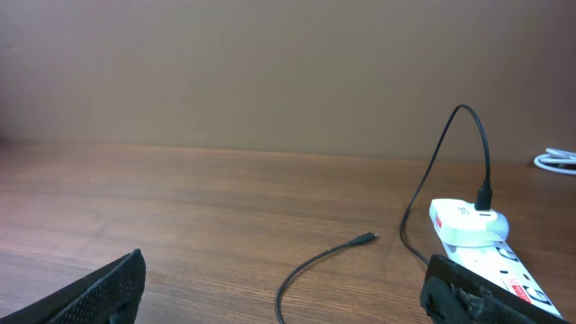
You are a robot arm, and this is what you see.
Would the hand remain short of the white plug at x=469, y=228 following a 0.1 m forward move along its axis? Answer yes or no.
Yes.
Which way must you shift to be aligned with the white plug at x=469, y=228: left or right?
Right.
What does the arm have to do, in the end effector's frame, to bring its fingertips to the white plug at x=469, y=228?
0.197 m to the right, 0.124 m down, 0.183 m forward.
